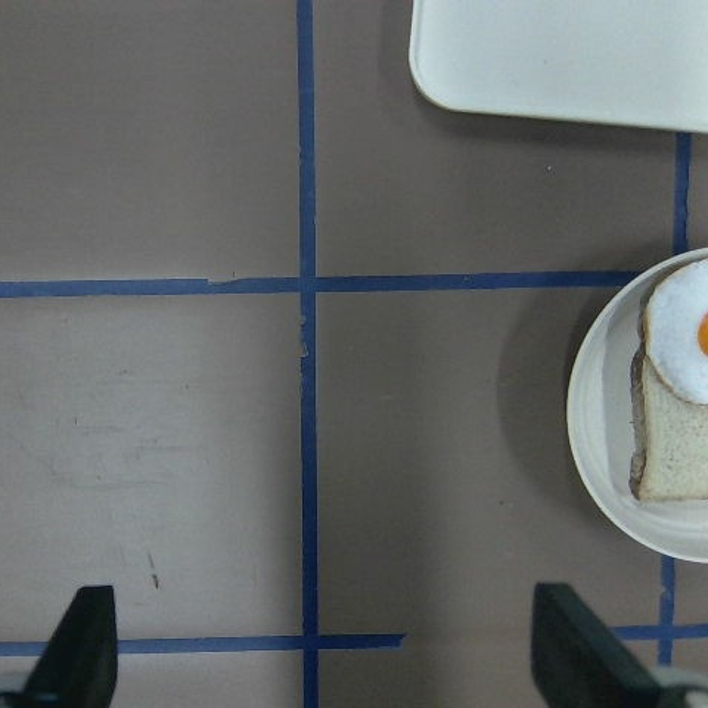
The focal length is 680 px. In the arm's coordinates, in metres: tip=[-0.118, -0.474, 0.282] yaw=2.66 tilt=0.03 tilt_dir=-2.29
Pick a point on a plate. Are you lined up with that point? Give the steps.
Plate: pixel (682, 530)
Spot straight below the gripper: (281, 411)
Gap right in the picture ≈ 0.261 m
Gap up in the picture ≈ -0.080 m
Picture right, in the arm's axes = (cos(yaw), sin(yaw)) = (cos(2.66), sin(2.66)) = (-0.886, 0.463)
Picture up, in the arm's axes = (-sin(yaw), cos(yaw)) = (-0.463, -0.886)
Move = gap right · picture right + gap up · picture up = 0.261 · (-0.886, 0.463) + (-0.080) · (-0.463, -0.886) = (-0.194, 0.192) m
New position = tip + move = (-0.118, -0.474) + (-0.194, 0.192) = (-0.312, -0.282) m
Distance to move = √((-0.194)² + 0.192²) = 0.273 m
Lined up (within 0.02 m)? 0.273 ≥ 0.02, so no
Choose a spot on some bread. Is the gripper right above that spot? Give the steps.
Bread: pixel (682, 460)
Spot straight below the gripper: (281, 411)
Gap right in the picture ≈ 0.254 m
Gap up in the picture ≈ -0.032 m
Picture right, in the arm's axes = (cos(yaw), sin(yaw)) = (cos(2.66), sin(2.66)) = (-0.886, 0.463)
Picture up, in the arm's axes = (-sin(yaw), cos(yaw)) = (-0.463, -0.886)
Move = gap right · picture right + gap up · picture up = 0.254 · (-0.886, 0.463) + (-0.032) · (-0.463, -0.886) = (-0.210, 0.146) m
New position = tip + move = (-0.118, -0.474) + (-0.210, 0.146) = (-0.328, -0.328) m
Distance to move = √((-0.210)² + 0.146²) = 0.256 m
Lined up (within 0.02 m)? 0.256 ≥ 0.02, so no
